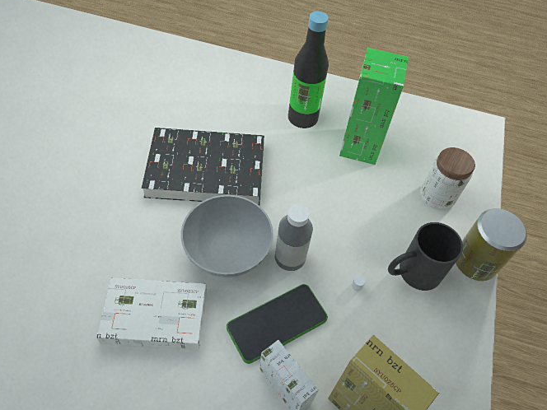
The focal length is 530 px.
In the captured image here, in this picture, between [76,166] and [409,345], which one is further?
[76,166]

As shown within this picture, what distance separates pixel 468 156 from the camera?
2.838 feet

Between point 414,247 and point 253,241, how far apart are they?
0.833 feet

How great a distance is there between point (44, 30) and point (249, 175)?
0.59 metres

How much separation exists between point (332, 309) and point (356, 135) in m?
0.31

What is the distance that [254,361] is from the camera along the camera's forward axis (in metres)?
0.76

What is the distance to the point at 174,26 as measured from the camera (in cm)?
210.0

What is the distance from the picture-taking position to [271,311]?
2.606 feet

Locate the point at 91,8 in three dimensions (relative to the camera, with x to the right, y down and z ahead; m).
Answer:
(-0.738, -0.795, 2.129)

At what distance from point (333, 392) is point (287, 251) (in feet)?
0.68

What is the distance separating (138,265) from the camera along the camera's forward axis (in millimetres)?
832

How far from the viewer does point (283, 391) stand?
702 mm

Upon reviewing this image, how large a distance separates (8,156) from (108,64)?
28.0 centimetres

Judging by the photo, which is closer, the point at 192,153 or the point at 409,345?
the point at 409,345

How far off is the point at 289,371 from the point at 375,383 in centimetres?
13.6

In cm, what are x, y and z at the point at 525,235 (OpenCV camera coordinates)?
(37.2, 4.4, 77.7)

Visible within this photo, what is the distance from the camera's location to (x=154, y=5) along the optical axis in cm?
216.7

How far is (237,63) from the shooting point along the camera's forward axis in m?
1.10

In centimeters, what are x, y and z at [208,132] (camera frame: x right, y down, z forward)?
(-11.9, -13.1, 95.4)

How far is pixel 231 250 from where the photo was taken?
33.54 inches
